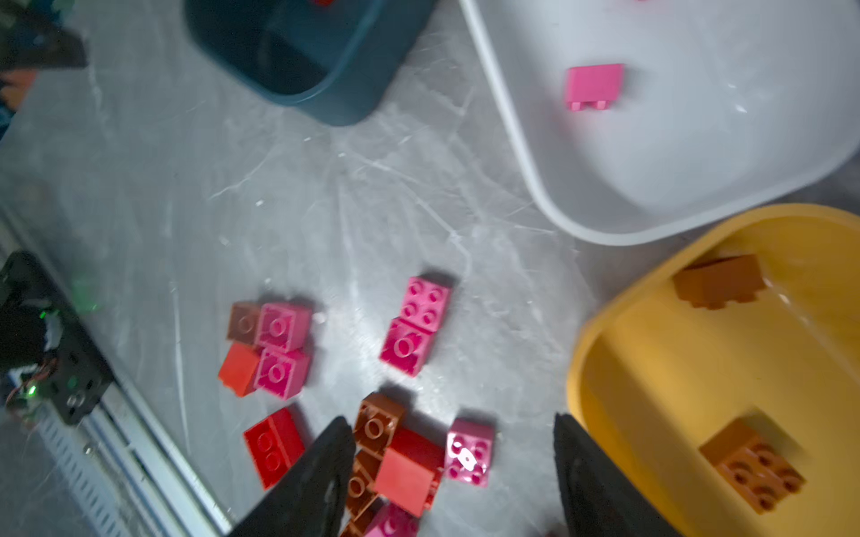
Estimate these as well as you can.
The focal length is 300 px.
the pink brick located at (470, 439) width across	3.2 cm
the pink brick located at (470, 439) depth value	21.6 cm
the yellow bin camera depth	20.3 cm
